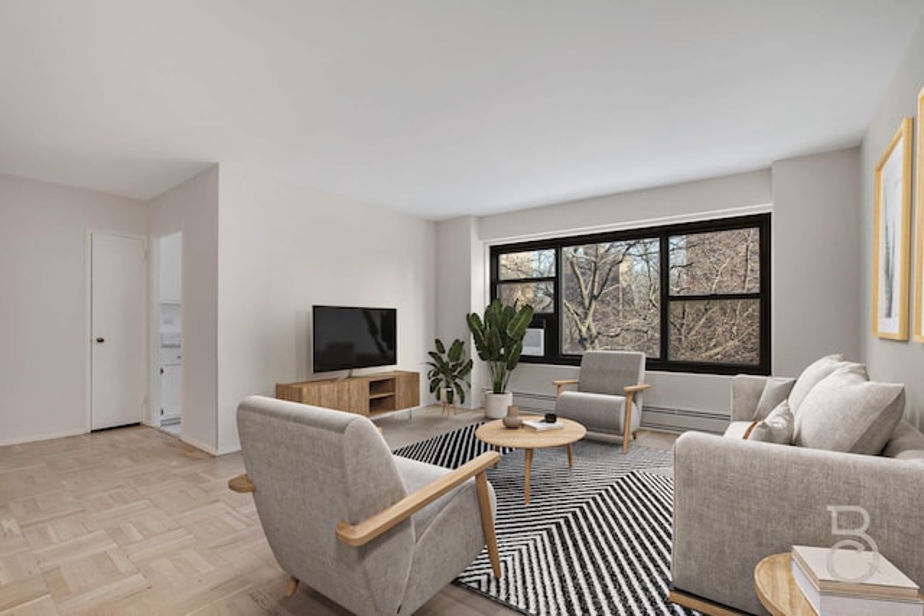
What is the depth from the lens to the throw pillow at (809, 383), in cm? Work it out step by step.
Edges: (841, 355), (789, 408)
Actual size across the line of sight ≈ 40.3 cm
Size in pixels = √((841 - 789)² + (408 - 355)²) = 74 px
Focal length ≈ 470 px
Distance = focal length · actual size / size in pixels = 470 · 40.3 / 74 = 256.0 cm
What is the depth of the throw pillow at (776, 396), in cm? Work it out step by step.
Edges: (751, 419), (795, 378)
Actual size across the line of sight ≈ 38.9 cm
Size in pixels = √((795 - 751)² + (419 - 378)²) = 60 px
Distance = focal length · actual size / size in pixels = 470 · 38.9 / 60 = 304.7 cm
